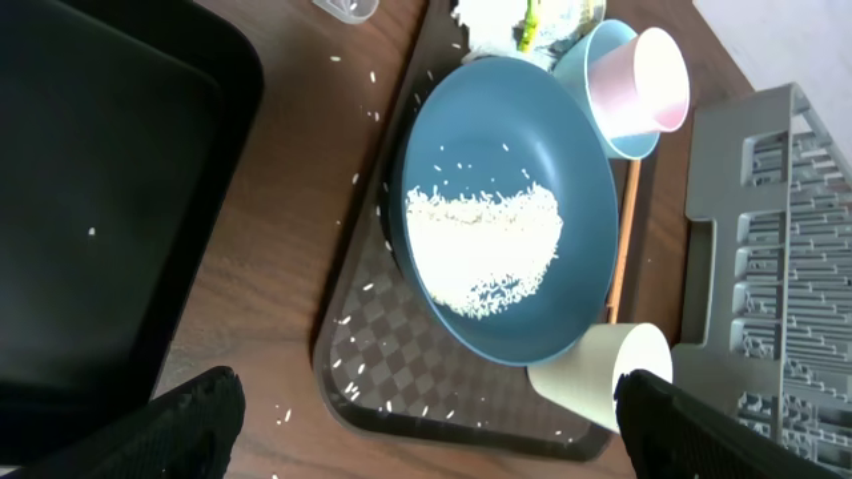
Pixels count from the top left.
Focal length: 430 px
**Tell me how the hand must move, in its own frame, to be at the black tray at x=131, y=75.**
Shift 0.138 metres left, 0.054 metres up and 0.142 metres forward.

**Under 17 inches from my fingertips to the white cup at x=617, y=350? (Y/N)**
Y.

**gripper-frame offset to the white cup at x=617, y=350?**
The hand-frame displacement from the fingertips to the white cup at x=617, y=350 is 0.123 metres right, 0.116 metres down and 0.151 metres forward.

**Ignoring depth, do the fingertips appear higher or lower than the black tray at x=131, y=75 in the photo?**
In the photo, the fingertips appear lower than the black tray at x=131, y=75.

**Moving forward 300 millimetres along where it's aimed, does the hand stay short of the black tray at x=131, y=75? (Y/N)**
N.

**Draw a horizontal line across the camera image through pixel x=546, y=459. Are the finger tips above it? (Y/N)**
Y.

